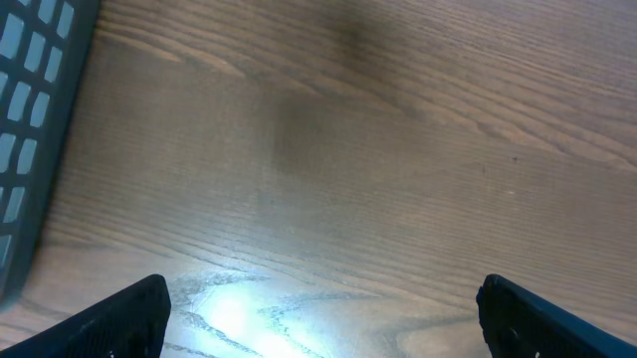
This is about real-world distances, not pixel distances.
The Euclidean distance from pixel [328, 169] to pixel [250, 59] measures 13 centimetres.
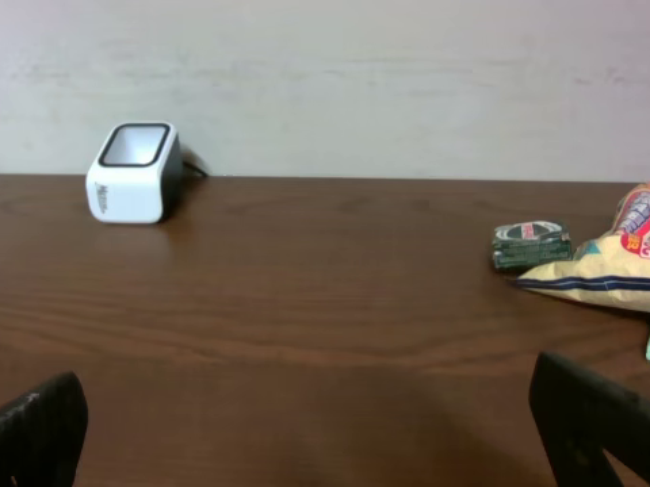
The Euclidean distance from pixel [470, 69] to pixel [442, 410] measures 41 centimetres.
